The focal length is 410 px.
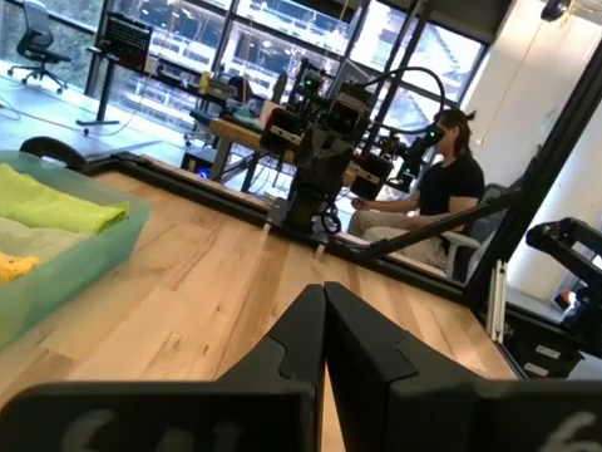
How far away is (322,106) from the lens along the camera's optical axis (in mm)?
611

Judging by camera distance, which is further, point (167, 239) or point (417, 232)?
point (417, 232)

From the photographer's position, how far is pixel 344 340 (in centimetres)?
8.2

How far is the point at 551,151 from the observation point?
2.376 feet

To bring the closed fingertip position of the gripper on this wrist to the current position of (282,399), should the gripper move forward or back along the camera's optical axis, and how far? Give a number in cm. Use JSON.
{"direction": "back", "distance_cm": 7.5}

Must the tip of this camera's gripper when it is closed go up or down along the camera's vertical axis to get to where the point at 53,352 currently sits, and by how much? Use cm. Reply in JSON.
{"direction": "down", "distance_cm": 8.1}

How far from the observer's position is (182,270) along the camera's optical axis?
1.668 ft

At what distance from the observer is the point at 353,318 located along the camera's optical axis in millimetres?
83

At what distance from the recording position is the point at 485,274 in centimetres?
78.3

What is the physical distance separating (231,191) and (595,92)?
2.195 ft

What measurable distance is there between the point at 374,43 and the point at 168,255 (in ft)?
12.61

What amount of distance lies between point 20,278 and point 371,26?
4.10 metres

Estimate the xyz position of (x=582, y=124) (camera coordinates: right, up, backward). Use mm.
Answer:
(480, 172, -712)

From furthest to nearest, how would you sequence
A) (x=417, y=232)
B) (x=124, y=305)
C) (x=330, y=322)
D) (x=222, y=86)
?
(x=222, y=86) > (x=417, y=232) > (x=124, y=305) > (x=330, y=322)

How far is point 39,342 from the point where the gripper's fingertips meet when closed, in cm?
30.9

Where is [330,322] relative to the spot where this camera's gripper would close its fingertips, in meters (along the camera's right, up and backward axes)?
(0.001, 0.000, 0.023)

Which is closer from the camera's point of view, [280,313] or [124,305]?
[124,305]

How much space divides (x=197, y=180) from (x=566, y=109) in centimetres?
68.4

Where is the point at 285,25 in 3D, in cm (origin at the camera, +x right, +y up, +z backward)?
(-15.1, 187.6, -381.7)

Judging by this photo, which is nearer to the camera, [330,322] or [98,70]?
[330,322]

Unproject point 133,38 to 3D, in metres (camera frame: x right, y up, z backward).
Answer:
(-1.513, 1.692, -3.600)

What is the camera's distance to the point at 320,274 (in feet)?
2.20

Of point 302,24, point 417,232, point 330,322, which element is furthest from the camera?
point 302,24

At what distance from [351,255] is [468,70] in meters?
3.85

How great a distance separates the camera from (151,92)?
3.97 meters

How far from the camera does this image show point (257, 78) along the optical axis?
12.852 feet

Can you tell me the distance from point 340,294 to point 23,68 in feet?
17.24
